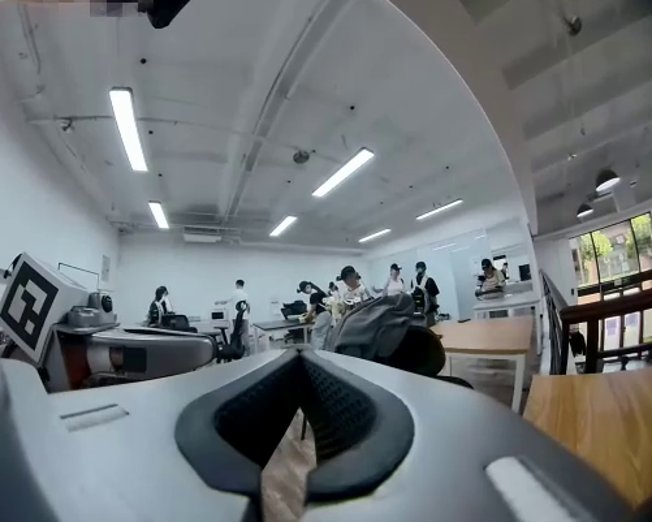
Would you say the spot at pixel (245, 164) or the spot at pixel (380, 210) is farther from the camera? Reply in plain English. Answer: Between the spot at pixel (245, 164) and the spot at pixel (380, 210), the object deeper in the scene is the spot at pixel (380, 210).
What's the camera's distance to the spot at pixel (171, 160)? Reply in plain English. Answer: From the viewpoint of this photo, the spot at pixel (171, 160) is 7.8 feet away.
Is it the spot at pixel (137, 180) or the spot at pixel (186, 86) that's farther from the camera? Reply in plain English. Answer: From the camera's viewpoint, the farther of the spot at pixel (137, 180) and the spot at pixel (186, 86) is the spot at pixel (137, 180).
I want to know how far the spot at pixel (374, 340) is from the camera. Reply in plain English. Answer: In camera coordinates, the spot at pixel (374, 340) has a depth of 1.6 feet.
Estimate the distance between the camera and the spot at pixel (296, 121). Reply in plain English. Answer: In camera coordinates, the spot at pixel (296, 121) has a depth of 8.0 feet.
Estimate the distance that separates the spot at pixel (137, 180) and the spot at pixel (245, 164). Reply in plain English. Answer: The actual distance between the spot at pixel (137, 180) and the spot at pixel (245, 164) is close to 6.9 feet.
